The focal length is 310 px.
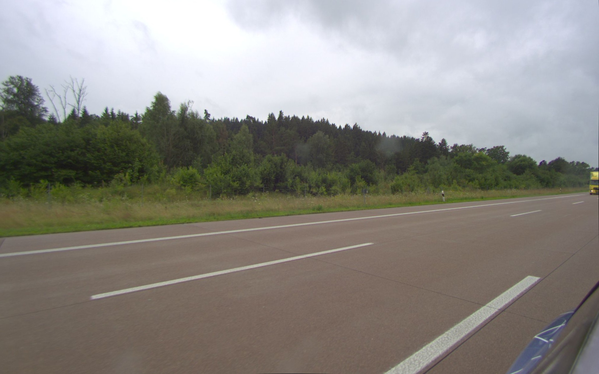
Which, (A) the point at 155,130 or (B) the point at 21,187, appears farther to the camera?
(A) the point at 155,130

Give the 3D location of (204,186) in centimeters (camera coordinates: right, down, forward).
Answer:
(-964, 31, 3281)

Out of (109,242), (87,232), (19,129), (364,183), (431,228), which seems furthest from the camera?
(364,183)

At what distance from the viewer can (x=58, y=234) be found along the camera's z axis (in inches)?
345

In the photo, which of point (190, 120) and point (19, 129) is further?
point (190, 120)

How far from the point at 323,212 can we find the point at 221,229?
7010 millimetres

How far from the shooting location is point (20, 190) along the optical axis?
26.2 meters

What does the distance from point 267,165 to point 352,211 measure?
68.7ft

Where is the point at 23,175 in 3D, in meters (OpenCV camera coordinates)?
(-26.74, -0.76, 30.42)

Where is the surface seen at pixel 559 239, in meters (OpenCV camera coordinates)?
(7.25, 1.49, 8.50)

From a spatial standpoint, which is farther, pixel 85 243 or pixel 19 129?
pixel 19 129

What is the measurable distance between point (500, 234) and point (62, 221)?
622 inches

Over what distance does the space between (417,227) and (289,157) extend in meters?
32.5

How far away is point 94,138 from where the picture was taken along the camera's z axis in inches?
1213

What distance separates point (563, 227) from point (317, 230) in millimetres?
8766

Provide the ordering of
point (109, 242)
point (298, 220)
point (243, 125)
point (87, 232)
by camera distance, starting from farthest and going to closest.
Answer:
point (243, 125) → point (298, 220) → point (87, 232) → point (109, 242)

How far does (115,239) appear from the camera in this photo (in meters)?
7.96

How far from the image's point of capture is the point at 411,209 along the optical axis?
59.2 feet

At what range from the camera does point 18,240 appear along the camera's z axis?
25.8ft

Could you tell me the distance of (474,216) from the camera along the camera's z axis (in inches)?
581

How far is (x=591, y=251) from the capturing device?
6.92 meters

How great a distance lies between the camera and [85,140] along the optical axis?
31.4m

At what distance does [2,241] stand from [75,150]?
1021 inches
